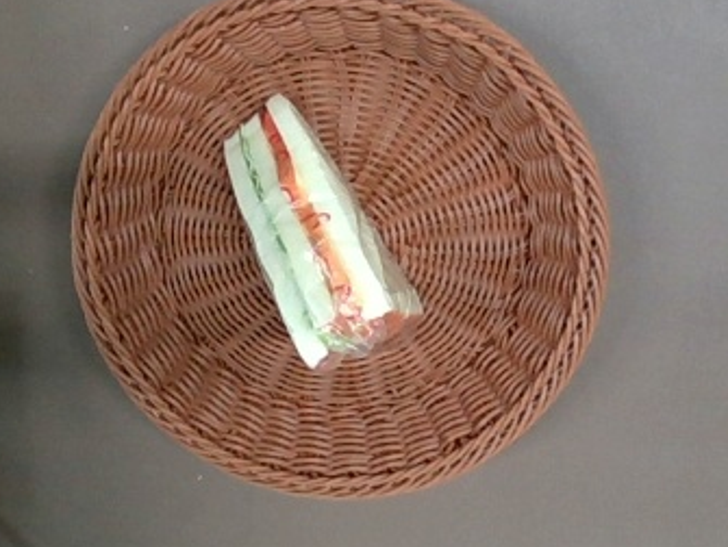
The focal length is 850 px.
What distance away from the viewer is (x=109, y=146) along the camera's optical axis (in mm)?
444

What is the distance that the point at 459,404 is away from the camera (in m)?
0.504

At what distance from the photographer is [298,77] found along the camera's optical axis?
47.1 centimetres

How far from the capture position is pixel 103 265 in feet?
1.547

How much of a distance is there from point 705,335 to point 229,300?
29.2 centimetres

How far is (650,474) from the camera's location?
546 millimetres

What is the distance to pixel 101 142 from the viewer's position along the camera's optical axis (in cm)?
44.4

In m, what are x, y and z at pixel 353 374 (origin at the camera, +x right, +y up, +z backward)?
(-0.007, -0.062, -0.521)

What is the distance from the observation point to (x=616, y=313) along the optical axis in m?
0.518

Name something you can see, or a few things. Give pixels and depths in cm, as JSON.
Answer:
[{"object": "round reddish-brown wicker basket", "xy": [522, 98], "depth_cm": 43.4}]

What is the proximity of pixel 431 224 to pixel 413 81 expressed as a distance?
8.2 centimetres

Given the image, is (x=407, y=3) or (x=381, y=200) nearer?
(x=407, y=3)

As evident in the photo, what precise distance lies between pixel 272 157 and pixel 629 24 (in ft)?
0.701

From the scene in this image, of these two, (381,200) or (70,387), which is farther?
(70,387)

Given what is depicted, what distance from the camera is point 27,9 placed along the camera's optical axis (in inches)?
19.04

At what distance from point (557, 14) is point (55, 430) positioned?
41.0 cm

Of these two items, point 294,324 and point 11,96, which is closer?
point 294,324

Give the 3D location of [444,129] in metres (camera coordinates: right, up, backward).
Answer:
(0.045, 0.082, -0.478)
